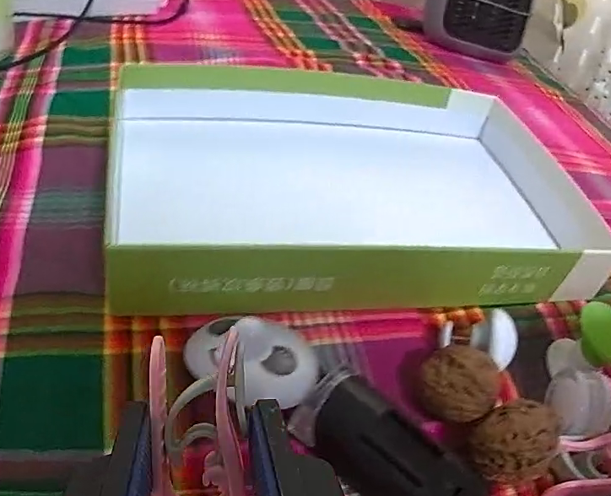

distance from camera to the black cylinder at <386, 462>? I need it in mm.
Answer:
143
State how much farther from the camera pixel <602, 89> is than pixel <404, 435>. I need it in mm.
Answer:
709
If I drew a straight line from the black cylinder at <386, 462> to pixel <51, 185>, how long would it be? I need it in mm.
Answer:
191
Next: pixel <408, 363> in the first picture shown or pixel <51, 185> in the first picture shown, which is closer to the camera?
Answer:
pixel <408, 363> in the first picture shown
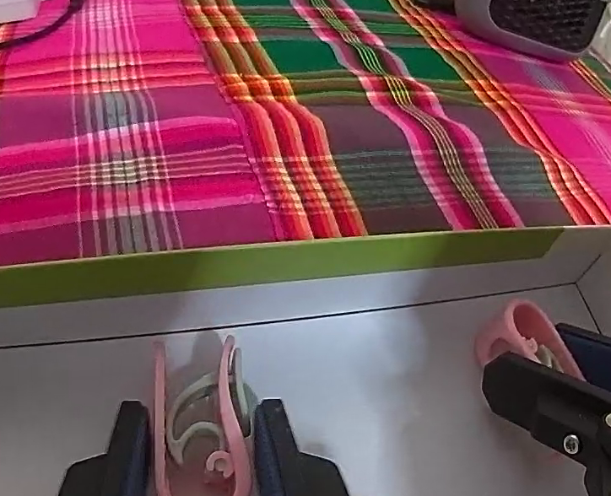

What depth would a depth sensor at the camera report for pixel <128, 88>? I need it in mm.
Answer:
209
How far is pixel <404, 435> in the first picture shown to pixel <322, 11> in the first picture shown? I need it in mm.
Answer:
475
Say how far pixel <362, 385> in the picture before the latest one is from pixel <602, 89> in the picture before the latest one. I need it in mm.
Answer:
965
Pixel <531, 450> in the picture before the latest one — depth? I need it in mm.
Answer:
149
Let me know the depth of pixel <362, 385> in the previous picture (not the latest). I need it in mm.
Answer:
159
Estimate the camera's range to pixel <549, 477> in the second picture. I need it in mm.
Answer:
138
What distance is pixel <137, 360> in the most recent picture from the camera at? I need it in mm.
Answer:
131
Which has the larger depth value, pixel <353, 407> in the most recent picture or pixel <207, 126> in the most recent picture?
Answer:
pixel <207, 126> in the most recent picture
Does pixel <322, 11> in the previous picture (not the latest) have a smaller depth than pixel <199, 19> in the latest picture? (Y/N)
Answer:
N.
